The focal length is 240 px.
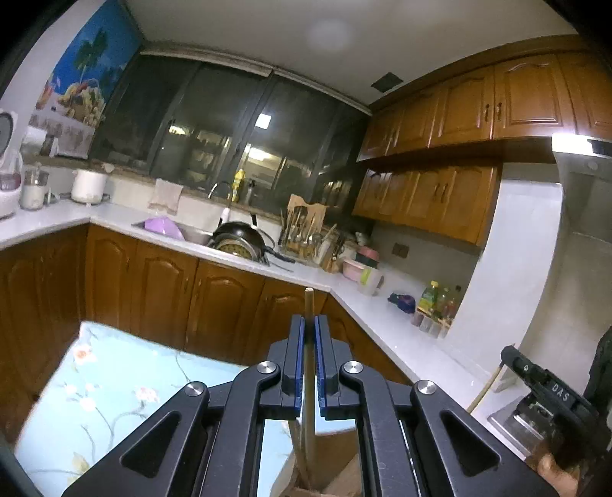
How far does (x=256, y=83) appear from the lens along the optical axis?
151.0cm

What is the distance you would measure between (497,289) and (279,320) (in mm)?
1064

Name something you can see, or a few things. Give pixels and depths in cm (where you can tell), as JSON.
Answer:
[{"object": "L-shaped white counter", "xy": [383, 321], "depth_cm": 96.8}, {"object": "pale wooden stick", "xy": [308, 302]}, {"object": "black pan", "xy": [243, 234], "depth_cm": 121.2}, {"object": "brown box", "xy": [337, 459], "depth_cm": 17.9}, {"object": "light blue floral cloth", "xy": [115, 390]}, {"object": "utensil rack", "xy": [304, 233], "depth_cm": 155.8}]

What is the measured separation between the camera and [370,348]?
832 millimetres

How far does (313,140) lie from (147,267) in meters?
1.534

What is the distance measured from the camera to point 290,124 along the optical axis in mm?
1689

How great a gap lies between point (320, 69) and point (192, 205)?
1426mm

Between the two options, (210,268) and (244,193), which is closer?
(210,268)

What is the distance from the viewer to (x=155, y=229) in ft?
3.543

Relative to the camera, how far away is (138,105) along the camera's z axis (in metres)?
1.250

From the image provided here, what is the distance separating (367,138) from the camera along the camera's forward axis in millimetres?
1753

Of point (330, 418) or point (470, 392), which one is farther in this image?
point (470, 392)

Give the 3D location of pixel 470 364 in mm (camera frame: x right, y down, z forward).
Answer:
(619, 397, 694)

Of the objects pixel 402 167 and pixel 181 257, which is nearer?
pixel 181 257

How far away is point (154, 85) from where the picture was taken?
1.245 meters

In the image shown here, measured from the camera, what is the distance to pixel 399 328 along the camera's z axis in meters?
0.935

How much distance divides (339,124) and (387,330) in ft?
5.618

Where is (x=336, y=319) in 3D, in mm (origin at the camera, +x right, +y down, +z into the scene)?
(136, 284, 1144)
